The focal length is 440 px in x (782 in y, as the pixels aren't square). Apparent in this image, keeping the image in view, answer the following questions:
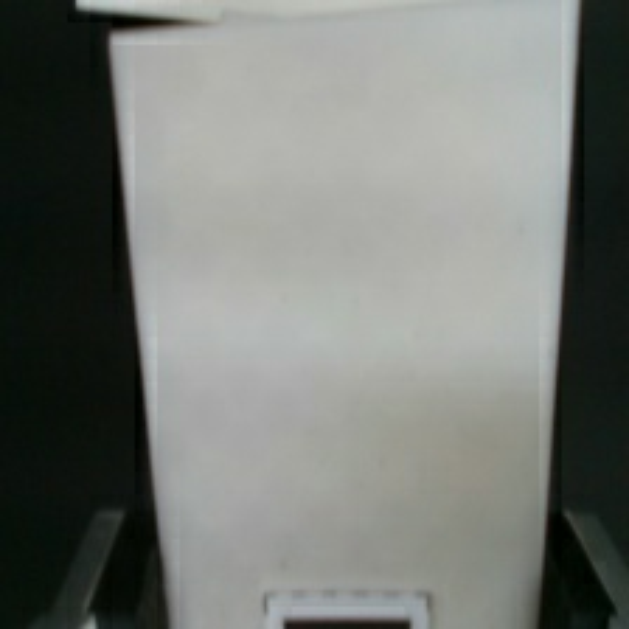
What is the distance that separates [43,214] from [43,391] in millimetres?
57

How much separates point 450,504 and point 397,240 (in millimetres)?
26

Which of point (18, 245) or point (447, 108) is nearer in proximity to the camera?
point (447, 108)

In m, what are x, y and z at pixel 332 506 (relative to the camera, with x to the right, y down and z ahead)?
(0.002, 0.018, 0.071)

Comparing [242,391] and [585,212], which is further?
[585,212]

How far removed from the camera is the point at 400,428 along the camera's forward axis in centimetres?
6.8

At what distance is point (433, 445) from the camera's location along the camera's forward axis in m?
0.07

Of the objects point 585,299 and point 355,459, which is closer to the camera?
point 355,459

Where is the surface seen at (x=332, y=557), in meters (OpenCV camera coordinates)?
(0.002, 0.023, 0.072)

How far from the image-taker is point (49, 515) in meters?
0.26

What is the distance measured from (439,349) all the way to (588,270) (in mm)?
200

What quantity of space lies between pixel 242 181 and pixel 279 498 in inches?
1.13

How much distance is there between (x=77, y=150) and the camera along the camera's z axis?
0.731 feet

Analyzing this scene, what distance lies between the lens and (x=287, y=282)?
0.211ft

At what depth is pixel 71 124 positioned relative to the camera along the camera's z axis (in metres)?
0.22

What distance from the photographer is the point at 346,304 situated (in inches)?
2.54

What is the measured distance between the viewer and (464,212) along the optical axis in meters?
0.06

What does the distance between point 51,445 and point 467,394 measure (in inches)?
10.12

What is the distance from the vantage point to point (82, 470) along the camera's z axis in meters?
0.26

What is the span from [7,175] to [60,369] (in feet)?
0.20

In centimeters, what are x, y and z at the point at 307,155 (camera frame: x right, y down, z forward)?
(-0.2, -1.2, 6.1)
